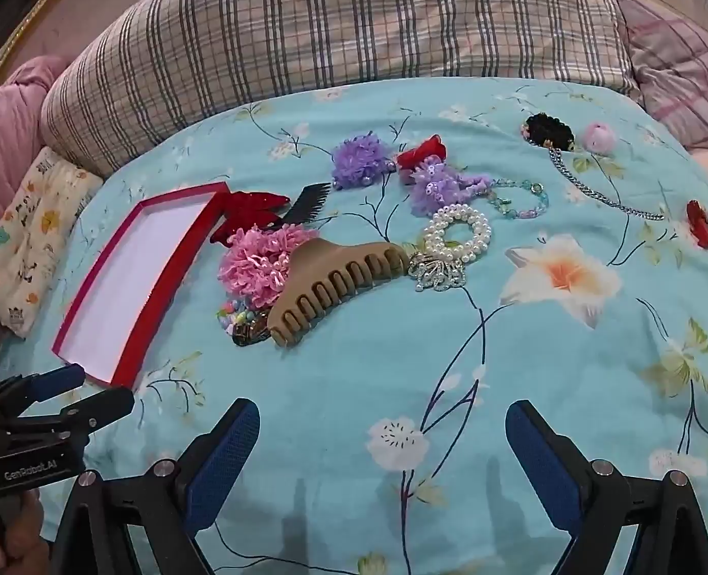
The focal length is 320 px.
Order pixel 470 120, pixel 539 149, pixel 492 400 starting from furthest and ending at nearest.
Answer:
pixel 470 120, pixel 539 149, pixel 492 400

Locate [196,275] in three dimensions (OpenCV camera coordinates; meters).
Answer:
(-0.154, -0.014, 0.283)

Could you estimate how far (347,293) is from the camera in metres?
0.23

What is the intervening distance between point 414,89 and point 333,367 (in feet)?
1.52

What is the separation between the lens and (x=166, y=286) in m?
0.26

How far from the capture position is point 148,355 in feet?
0.74

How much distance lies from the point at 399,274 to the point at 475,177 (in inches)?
5.70

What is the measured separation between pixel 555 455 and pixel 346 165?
32.5cm

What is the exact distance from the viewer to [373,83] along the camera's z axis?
46.5cm

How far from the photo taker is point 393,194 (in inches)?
12.17

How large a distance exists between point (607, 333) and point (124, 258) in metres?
0.47

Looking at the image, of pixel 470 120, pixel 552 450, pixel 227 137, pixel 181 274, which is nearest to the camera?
pixel 552 450

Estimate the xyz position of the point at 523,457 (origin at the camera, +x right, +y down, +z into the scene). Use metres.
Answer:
(0.057, 0.058, 0.086)

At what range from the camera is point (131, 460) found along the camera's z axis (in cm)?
16.2

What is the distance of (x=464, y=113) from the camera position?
0.38 metres

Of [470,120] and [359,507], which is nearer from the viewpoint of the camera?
[359,507]

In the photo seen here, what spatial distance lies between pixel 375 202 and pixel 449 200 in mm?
78

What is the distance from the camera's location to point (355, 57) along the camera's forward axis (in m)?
0.45

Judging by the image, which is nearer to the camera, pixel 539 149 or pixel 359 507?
pixel 359 507

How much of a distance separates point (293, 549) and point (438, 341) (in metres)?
0.14

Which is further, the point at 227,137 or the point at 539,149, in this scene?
the point at 227,137

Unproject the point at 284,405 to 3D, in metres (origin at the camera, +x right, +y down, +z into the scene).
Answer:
(-0.042, 0.069, 0.174)

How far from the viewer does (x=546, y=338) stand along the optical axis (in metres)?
0.16
